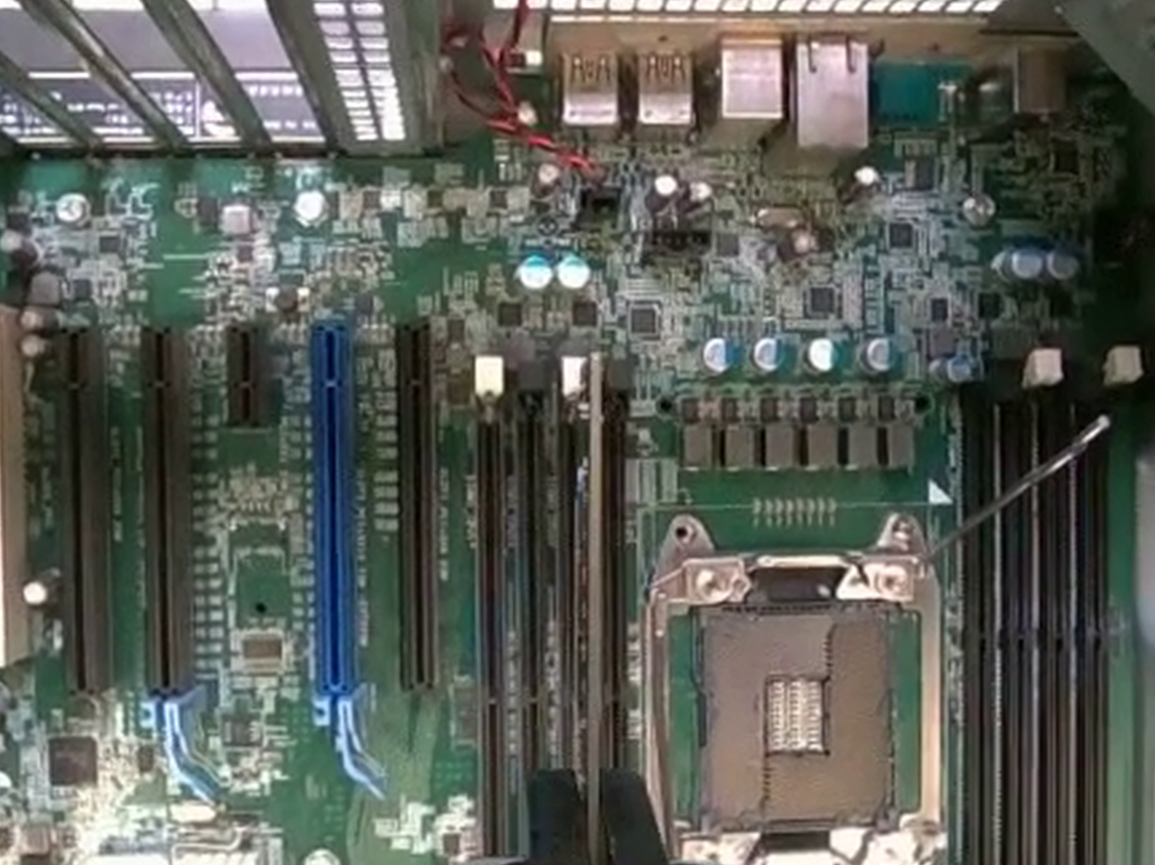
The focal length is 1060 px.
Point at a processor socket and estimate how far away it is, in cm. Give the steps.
Position in the image: (793, 697)
Edges: (646, 700), (942, 696)
Span in the image = sqrt((942 - 646)**2 + (700 - 696)**2) = 296 px
Actual span ~ 7.7 cm
Distance from the camera = focal length * actual span / span in the image = 1060 * 7.7 / 296 = 27.6 cm
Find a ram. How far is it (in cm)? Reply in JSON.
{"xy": [594, 603], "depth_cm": 26.7}
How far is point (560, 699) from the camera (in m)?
0.267
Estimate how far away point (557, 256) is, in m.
0.267
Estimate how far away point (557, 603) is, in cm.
26.7
